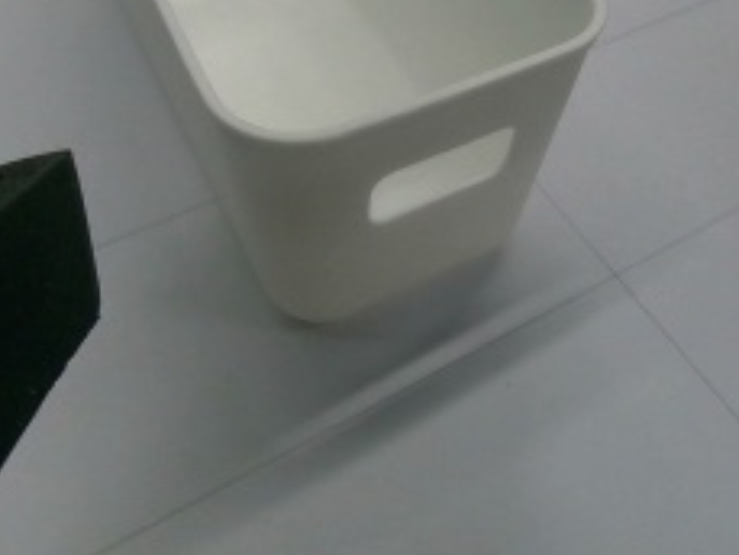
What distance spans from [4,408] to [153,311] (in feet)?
0.510

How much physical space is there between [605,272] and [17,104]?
22.8cm

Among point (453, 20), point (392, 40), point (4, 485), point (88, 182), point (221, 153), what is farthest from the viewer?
point (392, 40)

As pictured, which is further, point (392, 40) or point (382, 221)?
point (392, 40)

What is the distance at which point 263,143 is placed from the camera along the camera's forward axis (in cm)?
13.9

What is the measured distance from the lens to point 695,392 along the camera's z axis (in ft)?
0.689

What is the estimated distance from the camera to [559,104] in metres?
0.172

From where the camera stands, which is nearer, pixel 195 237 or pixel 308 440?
pixel 308 440

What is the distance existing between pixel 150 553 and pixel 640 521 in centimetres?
13.1

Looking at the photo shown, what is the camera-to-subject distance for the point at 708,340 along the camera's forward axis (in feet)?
0.717

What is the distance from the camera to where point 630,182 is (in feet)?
0.825

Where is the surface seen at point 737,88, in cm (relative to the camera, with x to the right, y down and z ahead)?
(15.0, -7.7, 27.5)

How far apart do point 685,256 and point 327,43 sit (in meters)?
0.163

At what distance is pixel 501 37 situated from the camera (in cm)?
20.3

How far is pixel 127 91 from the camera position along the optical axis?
275 mm

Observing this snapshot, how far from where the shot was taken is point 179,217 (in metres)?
0.244

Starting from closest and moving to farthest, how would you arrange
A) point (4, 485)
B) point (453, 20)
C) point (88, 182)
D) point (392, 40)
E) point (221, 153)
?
point (221, 153) < point (4, 485) < point (453, 20) < point (88, 182) < point (392, 40)

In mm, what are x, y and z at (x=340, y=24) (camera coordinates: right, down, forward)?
(-12, -108, 293)

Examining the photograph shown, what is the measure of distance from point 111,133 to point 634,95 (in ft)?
0.671

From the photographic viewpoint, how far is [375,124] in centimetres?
14.1

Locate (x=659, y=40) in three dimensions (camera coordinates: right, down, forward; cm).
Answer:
(12.5, -10.2, 29.1)

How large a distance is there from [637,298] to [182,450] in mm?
148
